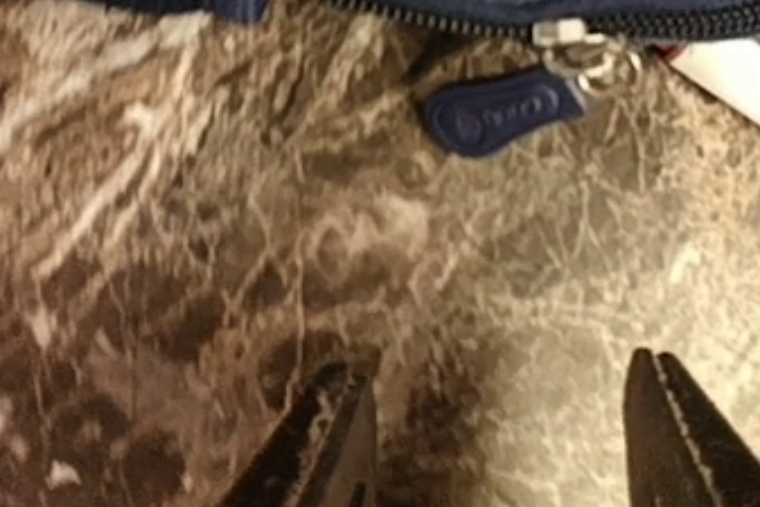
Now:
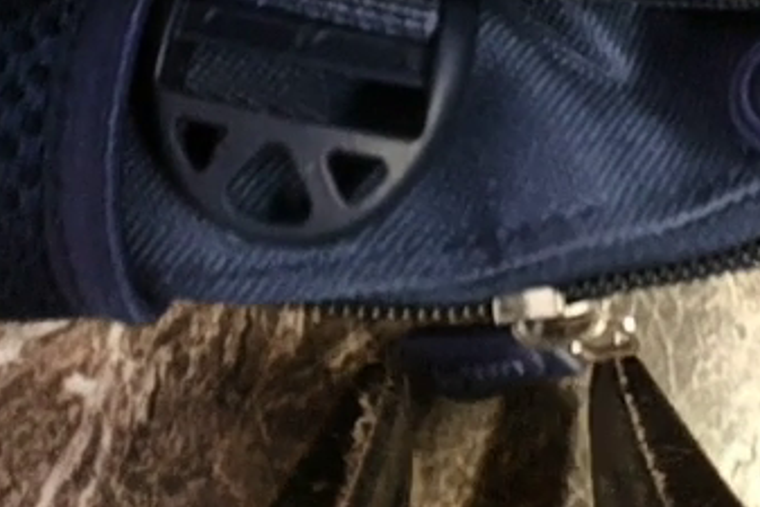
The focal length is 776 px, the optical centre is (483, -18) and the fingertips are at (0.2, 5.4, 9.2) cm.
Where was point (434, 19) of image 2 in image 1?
out of view
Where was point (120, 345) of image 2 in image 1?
[184, 82]
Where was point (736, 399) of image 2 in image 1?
[691, 208]
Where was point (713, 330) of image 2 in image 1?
[677, 144]
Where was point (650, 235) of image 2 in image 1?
out of view
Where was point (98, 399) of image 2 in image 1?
[154, 129]
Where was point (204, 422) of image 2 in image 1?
[247, 156]
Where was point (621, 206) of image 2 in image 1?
out of view
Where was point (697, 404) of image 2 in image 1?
[660, 204]
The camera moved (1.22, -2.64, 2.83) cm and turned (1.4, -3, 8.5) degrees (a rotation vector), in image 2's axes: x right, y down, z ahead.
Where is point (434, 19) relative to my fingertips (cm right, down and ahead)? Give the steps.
In image 1: out of view, so can't triangulate
Depth ≈ 7.4 cm
Right of the camera = (x - centre x) × depth / focal length = (434 - 483) × 7.4 / 776 = -0.5 cm
Down from the camera = (y - centre y) × depth / focal length = (19 - (-18)) × 7.4 / 776 = 0.4 cm
Offset = (right, down, depth) - fingertips = (-0.5, 0.4, 7.4) - (0.2, 5.4, 9.2) = (-0.7, -5.0, -1.8) cm
Between the fingers? no
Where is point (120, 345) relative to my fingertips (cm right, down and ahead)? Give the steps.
In image 1: (184, 82)
Lens distortion: too large to triangulate
Depth ≈ 9.6 cm
Right of the camera ≈ -5.3 cm
Down from the camera ≈ 5.3 cm
Offset = (right, down, depth) - fingertips = (-5.3, 5.3, 9.6) - (0.2, 5.4, 9.2) = (-5.5, -0.1, 0.4) cm
Between the fingers? no
